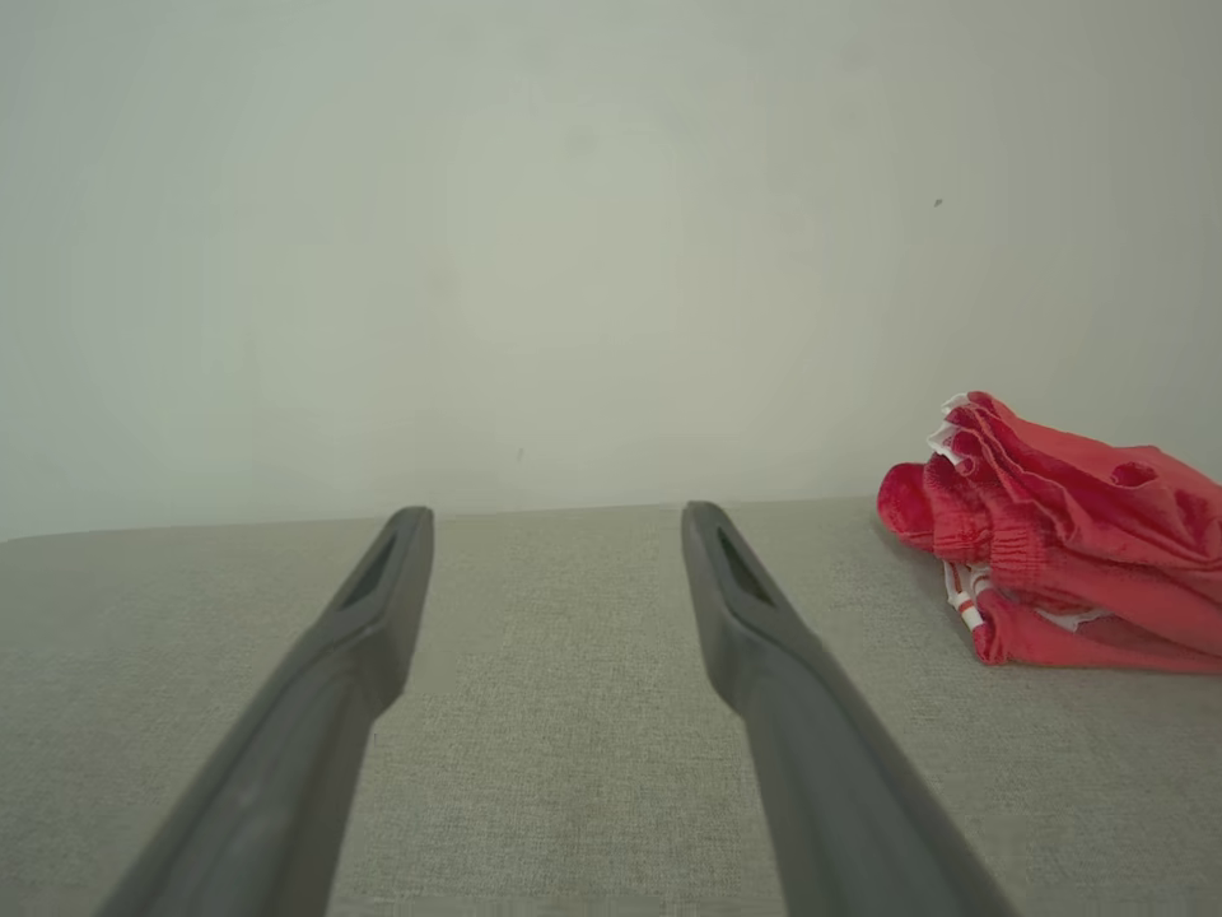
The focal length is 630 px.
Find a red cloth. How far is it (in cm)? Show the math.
Position in the image: (1106, 530)
Opposite edges: (1111, 665), (1177, 461)
Apparent size = √((1177 − 1111)² + (665 − 461)²) = 214 px
Real size ≈ 9.8 cm
Distance from the camera = focal length × real size / apparent size = 630 × 9.8 / 214 = 28.9 cm
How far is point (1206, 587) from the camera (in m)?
0.26
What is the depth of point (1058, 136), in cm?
49.0
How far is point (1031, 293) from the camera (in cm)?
53.9
